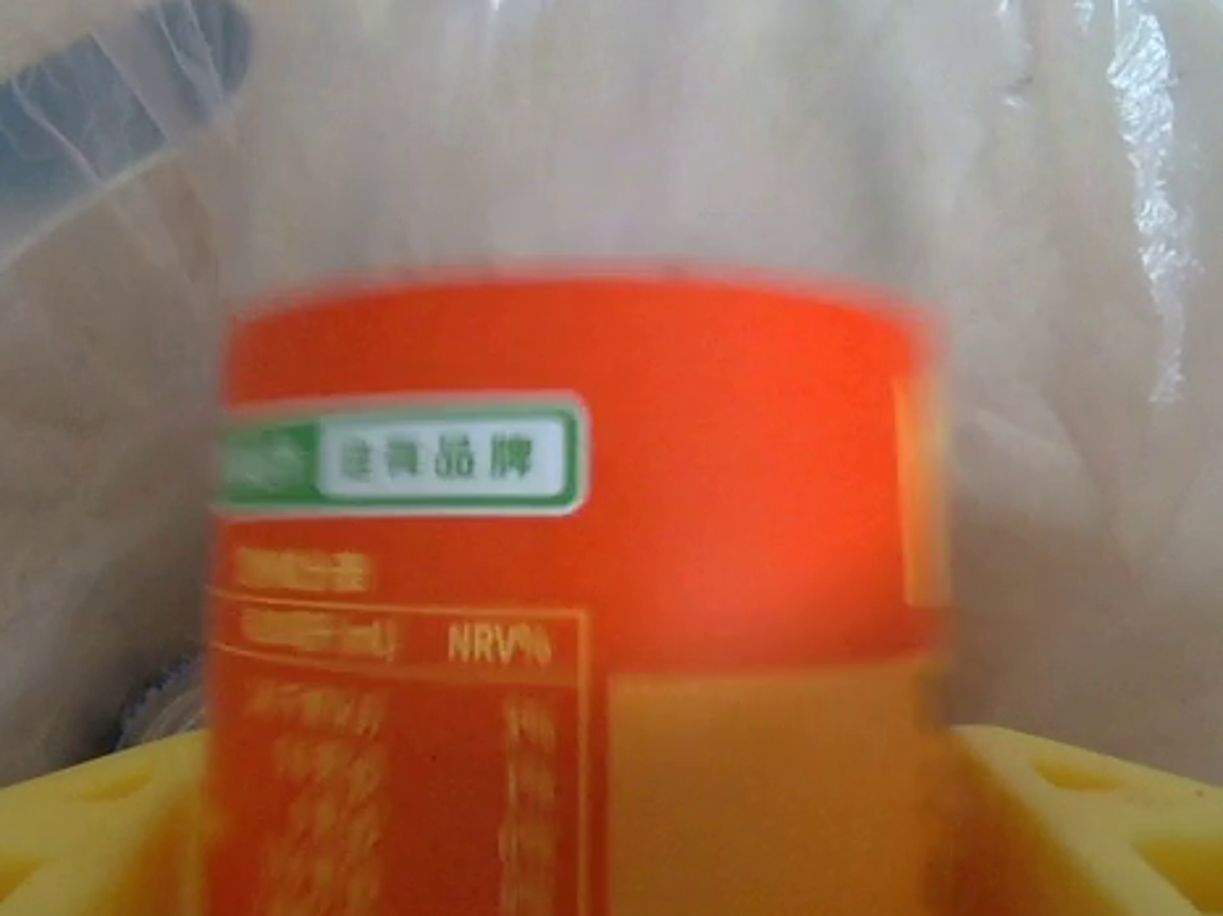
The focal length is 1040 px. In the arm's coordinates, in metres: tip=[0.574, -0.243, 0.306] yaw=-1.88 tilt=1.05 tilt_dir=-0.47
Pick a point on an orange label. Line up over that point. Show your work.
Orange label: at (576, 581)
Going straight down, the gripper lands at: (591, 781)
Offset right in the image ≈ -0.010 m
Offset up in the image ≈ 0.004 m
Image right, in the arm's axes = (cos(yaw), sin(yaw)) = (cos(-1.88), sin(-1.88)) = (-0.304, -0.953)
Image up, in the arm's axes = (-sin(yaw), cos(yaw)) = (0.953, -0.304)
Move = offset right × image right + offset up × image up = -0.010 × (-0.304, -0.953) + 0.004 × (0.953, -0.304) = (0.007, 0.008) m
Target = tip + move = (0.574, -0.243) + (0.007, 0.008) = (0.581, -0.235) m
Distance to move = √(0.007² + 0.008²) = 0.011 m
Lined up to begin with (within 0.02 m)? 0.011 < 0.02, so yes
